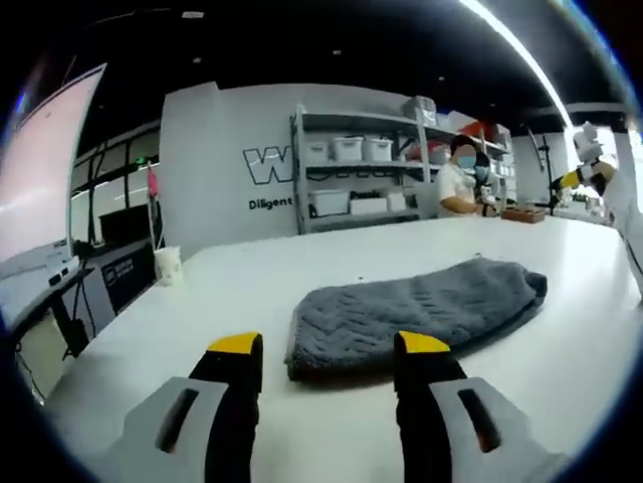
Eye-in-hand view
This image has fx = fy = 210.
1. how far behind the towel at (417, 312), depth-wise, is the white table at (251, 292)?
It's 16.7cm deeper.
2. Find the depth of the surface at (299, 113).
It's 185.5cm away.
3. Is the surface at (421, 141) more distant from the camera than 400cm? Reply YES or NO.
NO
4. Given the surface at (472, 328) and the surface at (352, 140), return the one farther from the camera.
The surface at (352, 140) is further away.
5. the depth at the surface at (213, 303)?
Maybe 32.7cm.
6. Say the depth of the surface at (164, 117).
176.7cm, roughly.
7. Range to the surface at (261, 289)?
I'd estimate 38.8cm.
8. If you measured straight from the towel at (417, 312) to the white table at (251, 292) with a ruler, what would you get?
Best guess: 29.3cm.
